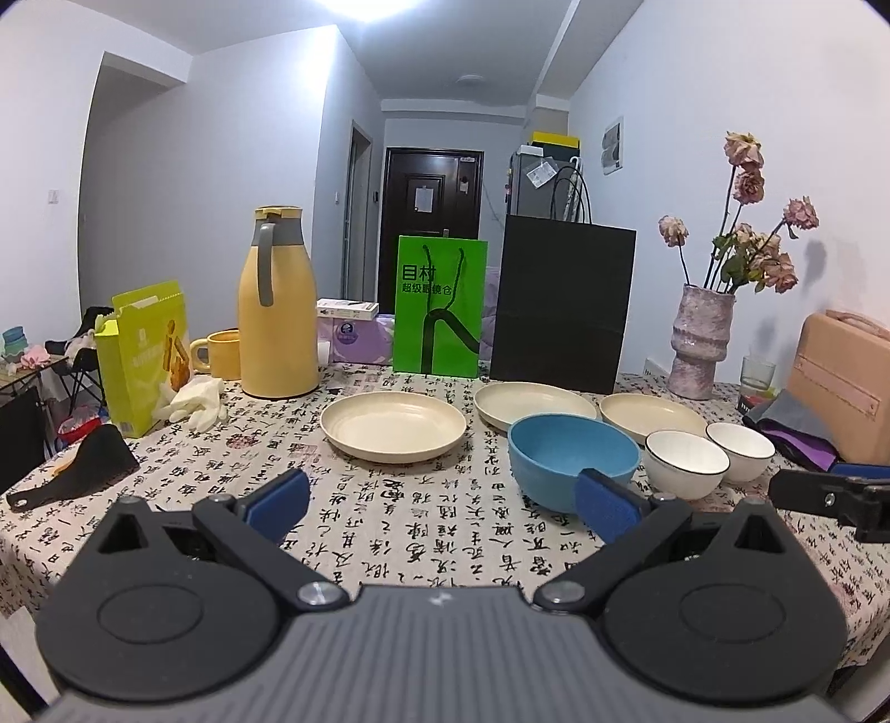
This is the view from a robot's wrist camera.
The green bag at (440, 280) is approximately 17 cm in width.
The overall length of the green bag at (440, 280) works out to 28 cm.
Checking the large cream plate at (390, 427) against the green bag at (440, 280), the one with less depth is the large cream plate.
In camera coordinates, the yellow thermos jug has a depth of 62 cm.
